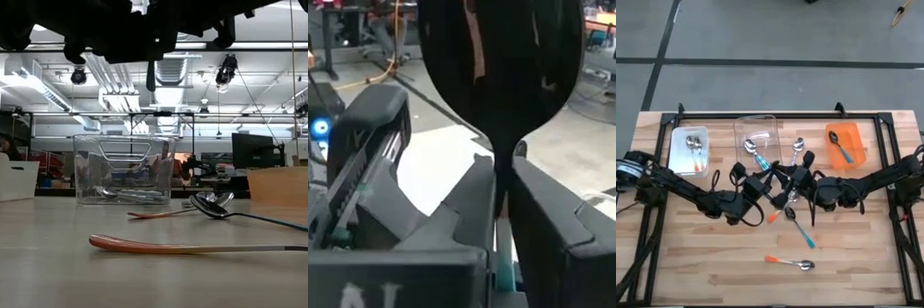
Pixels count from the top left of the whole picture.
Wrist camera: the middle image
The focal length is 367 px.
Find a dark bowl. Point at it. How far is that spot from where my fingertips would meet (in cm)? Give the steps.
Where the fingertips would meet: pixel (509, 174), depth ≈ 10.9 cm
Dark bowl: pixel (501, 37), depth ≈ 9.3 cm
Forward = object depth - fingertip depth = 9.3 - 10.9 = -1.6 cm
Right of the fingertips ≈ -0.3 cm
Down from the fingertips ≈ -3.8 cm
Distance = √(forward² + right² + down²) = √((-1.6)² + (-0.3)² + (-3.8)²) = 4.1 cm
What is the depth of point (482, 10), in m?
0.092
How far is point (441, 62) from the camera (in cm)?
9.7
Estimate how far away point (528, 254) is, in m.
0.082
